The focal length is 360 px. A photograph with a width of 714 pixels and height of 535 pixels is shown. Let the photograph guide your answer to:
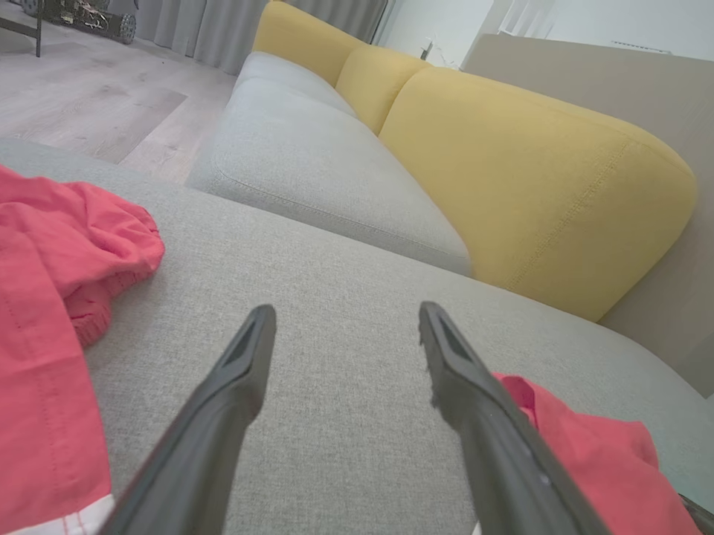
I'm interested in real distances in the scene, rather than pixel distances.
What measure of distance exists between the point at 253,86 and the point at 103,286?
3.869 feet

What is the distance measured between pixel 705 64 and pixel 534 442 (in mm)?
1139

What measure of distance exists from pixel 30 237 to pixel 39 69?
1.959m

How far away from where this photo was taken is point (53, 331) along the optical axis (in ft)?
0.480

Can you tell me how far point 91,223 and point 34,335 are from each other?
10.4 centimetres

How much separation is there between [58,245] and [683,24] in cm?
168.5

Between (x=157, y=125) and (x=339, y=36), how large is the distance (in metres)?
1.587

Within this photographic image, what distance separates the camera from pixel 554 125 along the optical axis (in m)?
0.752

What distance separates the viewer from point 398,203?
0.727 metres

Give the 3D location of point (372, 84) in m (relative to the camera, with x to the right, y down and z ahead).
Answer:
(0.078, -0.906, 1.832)

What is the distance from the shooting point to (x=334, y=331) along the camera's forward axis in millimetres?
277

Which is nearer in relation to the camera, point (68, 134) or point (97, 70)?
point (68, 134)

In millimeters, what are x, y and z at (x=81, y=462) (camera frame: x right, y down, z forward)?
(-107, 76, 130)

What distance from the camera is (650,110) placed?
2.917 ft

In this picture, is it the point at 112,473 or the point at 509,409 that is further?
the point at 112,473

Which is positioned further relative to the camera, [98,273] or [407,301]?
[407,301]

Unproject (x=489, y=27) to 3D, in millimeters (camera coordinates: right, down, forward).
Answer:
(595, -1086, 1675)

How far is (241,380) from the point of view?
0.076 m

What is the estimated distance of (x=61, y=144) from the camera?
1054mm

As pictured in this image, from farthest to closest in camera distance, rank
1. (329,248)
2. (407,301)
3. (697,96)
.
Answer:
(697,96) > (329,248) > (407,301)

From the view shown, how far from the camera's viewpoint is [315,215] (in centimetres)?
60.8

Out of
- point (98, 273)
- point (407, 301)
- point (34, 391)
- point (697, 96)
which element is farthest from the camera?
point (697, 96)

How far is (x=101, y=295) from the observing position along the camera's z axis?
0.192 metres
